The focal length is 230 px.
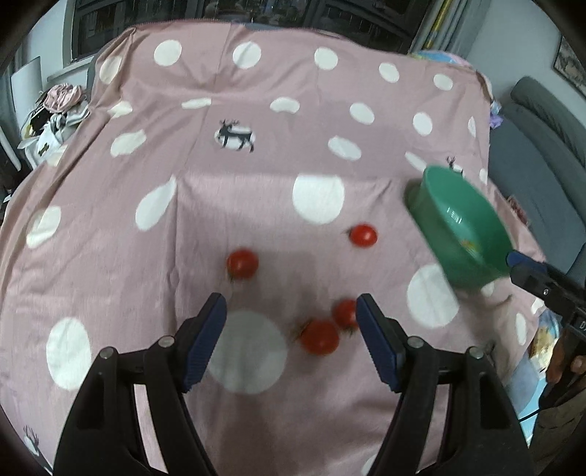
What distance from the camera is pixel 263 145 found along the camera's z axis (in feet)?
1.089

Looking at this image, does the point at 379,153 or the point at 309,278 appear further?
the point at 379,153

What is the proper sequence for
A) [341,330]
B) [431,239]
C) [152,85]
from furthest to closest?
[152,85], [431,239], [341,330]

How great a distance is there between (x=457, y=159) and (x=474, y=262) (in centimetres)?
50.7

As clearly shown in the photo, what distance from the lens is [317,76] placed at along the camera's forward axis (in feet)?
1.472

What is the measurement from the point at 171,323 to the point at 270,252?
0.387 feet

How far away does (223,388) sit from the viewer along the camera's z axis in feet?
0.434

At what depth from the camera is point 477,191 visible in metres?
0.297

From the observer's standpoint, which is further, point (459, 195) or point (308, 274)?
point (459, 195)

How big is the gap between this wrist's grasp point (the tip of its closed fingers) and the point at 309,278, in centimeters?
8.7

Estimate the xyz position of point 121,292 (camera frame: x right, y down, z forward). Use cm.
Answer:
(-15.7, 4.8, 15.5)

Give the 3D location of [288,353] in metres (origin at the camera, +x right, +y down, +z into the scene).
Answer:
(-0.005, 0.093, 0.168)

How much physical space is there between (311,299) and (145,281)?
14.8 centimetres

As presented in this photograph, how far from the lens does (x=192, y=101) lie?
38.6 cm

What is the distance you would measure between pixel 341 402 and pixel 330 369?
0.032 m

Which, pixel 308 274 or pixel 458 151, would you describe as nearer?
pixel 308 274

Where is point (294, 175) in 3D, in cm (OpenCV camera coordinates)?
(0.0, -7.5, 25.6)

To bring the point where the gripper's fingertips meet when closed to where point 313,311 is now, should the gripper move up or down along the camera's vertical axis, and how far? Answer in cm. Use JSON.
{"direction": "down", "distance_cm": 3.0}

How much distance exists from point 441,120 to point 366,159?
38.4 centimetres

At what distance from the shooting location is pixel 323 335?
161mm

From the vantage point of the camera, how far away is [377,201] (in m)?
0.283

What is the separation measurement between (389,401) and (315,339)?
0.303 feet

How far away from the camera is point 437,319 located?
0.192 m

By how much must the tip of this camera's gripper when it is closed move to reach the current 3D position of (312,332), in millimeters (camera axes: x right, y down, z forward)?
(15, 37, 32)

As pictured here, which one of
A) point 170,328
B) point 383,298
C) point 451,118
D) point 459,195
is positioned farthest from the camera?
point 451,118

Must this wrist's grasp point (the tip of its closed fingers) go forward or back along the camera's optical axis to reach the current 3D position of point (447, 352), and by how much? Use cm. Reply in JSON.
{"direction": "back", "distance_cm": 6.4}

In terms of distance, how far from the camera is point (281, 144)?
13.59 inches
